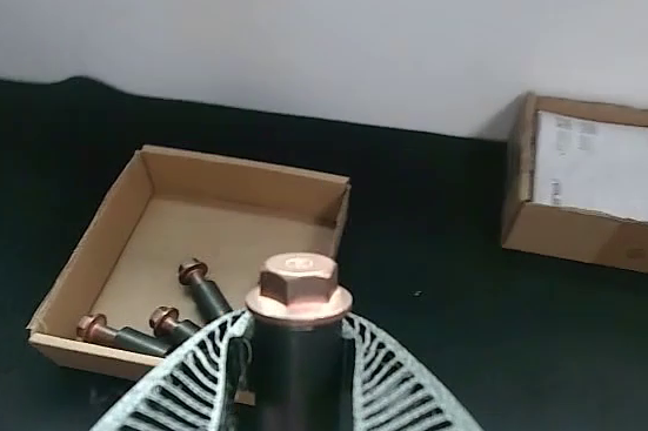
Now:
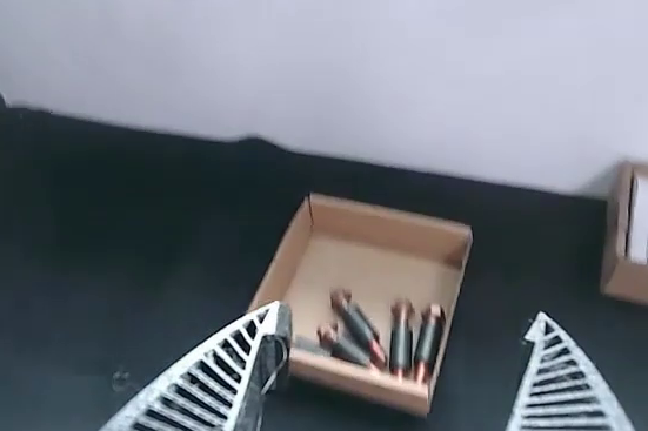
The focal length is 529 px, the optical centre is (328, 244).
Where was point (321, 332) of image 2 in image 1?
[154, 321]
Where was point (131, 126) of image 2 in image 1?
out of view
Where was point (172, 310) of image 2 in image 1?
out of view
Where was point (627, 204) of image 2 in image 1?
[530, 142]
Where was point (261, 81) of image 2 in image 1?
out of view
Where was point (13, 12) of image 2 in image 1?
out of view
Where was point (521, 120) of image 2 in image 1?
[404, 42]
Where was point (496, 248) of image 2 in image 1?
[382, 201]
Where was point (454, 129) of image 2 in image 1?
[326, 57]
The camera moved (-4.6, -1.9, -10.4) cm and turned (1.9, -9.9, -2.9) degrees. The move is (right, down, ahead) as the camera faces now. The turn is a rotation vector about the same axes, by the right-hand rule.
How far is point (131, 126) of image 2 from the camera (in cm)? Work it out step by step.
Same point in image 1: out of view, so can't triangulate
Depth ≈ 70.4 cm
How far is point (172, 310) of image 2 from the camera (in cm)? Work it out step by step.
Same point in image 1: out of view, so can't triangulate
Depth ≈ 49.7 cm
